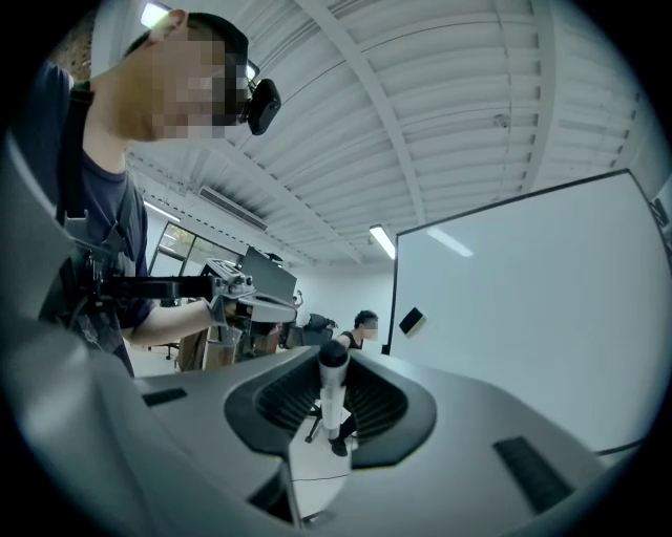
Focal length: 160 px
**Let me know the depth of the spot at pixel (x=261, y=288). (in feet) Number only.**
5.2

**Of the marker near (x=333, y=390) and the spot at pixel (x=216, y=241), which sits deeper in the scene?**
spot at pixel (x=216, y=241)

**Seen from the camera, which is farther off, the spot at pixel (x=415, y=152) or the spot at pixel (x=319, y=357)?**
spot at pixel (x=415, y=152)

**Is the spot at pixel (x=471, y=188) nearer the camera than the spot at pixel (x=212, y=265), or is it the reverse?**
spot at pixel (x=212, y=265)

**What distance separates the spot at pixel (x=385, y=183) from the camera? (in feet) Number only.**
6.2

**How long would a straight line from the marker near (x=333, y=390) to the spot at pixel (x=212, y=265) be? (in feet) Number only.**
0.9

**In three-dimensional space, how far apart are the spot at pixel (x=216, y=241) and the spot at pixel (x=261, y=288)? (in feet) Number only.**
13.0

